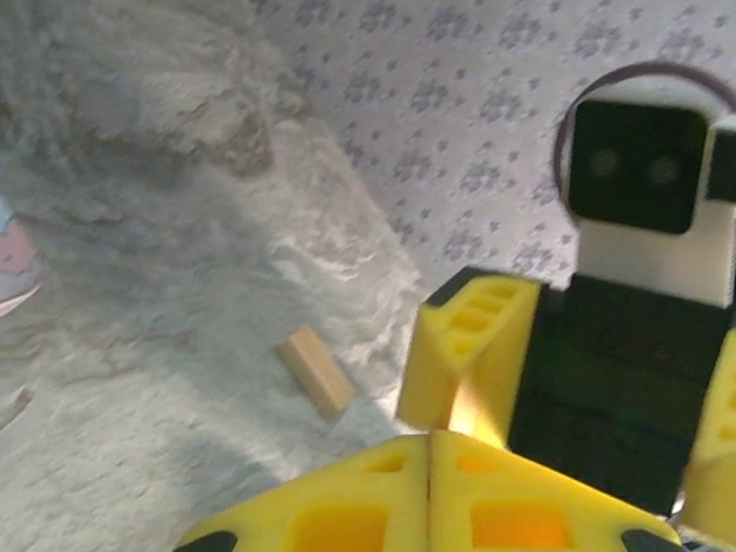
The small tan wooden block at (317, 372) sits 42 cm from the camera.
The spot at pixel (369, 190) has a depth from the camera of 74 cm.
Checking the spot at pixel (231, 11) against the spot at pixel (711, 322), the one with less depth is the spot at pixel (711, 322).
The spot at pixel (280, 405) is at a depth of 39 cm.
In camera coordinates, the spot at pixel (272, 239) has a depth of 48 cm.
The estimated depth of the spot at pixel (705, 55) from the camera is 60 cm.
The image puts the spot at pixel (200, 270) at a depth of 40 cm.
